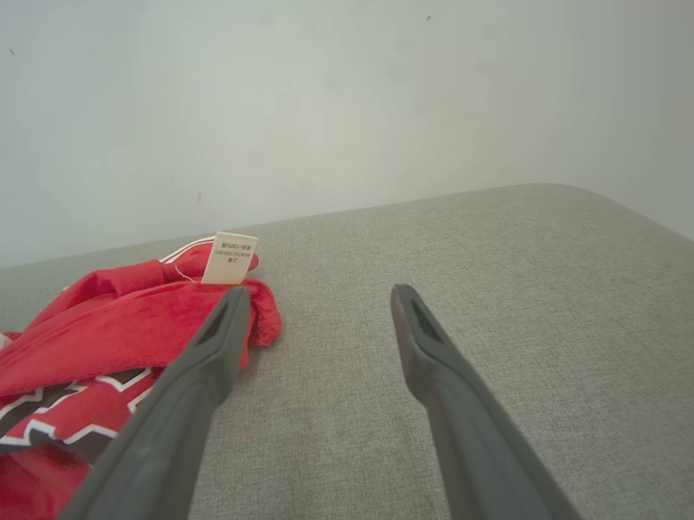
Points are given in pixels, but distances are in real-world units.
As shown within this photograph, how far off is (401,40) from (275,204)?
307mm

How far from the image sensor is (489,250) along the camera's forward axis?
321mm

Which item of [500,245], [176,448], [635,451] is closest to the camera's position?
[176,448]

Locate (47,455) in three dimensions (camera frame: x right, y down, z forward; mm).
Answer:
(-127, 83, 139)

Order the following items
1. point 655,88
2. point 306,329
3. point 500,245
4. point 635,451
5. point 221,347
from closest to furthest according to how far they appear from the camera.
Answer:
point 221,347 → point 635,451 → point 306,329 → point 500,245 → point 655,88

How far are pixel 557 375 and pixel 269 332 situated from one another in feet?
0.57

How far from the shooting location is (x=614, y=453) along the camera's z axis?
168mm

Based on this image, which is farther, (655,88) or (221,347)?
(655,88)

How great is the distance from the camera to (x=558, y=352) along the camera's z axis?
21.9cm

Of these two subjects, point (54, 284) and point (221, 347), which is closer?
point (221, 347)

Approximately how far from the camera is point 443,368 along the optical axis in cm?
7.7

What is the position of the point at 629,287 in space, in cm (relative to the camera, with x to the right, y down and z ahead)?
(20.8, 2.0, 26.7)

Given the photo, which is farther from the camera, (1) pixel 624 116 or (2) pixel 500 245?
(1) pixel 624 116

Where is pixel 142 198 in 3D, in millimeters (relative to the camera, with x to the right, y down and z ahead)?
(-335, -101, 560)

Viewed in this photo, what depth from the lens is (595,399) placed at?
192 mm

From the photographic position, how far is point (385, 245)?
346 mm

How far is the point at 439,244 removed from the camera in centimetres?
33.9

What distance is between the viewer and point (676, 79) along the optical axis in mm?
561

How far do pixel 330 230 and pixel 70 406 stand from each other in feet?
0.93

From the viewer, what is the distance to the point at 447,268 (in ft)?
0.99

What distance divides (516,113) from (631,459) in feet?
1.75

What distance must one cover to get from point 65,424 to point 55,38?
547 mm

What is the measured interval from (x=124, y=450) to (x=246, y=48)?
53.5cm
